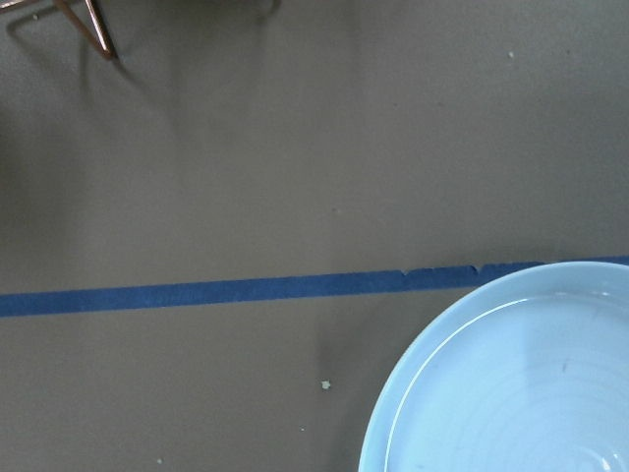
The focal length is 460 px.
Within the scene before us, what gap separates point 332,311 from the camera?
0.200 meters

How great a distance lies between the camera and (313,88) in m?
0.213

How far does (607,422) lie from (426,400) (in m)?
0.078

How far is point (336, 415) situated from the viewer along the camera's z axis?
19.4cm

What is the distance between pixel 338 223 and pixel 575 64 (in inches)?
5.36

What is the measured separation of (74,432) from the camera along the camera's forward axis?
0.631 ft

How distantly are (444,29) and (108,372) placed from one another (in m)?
0.218

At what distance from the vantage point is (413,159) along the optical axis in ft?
0.685

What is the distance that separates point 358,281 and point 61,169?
0.143 m

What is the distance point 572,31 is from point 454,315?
0.149 metres

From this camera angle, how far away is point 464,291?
20.2 cm

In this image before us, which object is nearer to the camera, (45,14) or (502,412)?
(502,412)

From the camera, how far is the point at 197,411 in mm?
194

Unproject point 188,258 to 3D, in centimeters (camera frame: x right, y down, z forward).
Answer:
(-5.6, 0.9, 20.2)

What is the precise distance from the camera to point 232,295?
0.656 ft

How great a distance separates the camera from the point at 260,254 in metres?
0.203

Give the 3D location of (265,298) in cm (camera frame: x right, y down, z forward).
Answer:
(-2.1, 2.6, 20.0)

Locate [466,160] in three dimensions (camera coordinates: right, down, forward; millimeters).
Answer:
(69, -36, 209)

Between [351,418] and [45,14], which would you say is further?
[45,14]

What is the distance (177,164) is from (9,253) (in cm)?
8.3
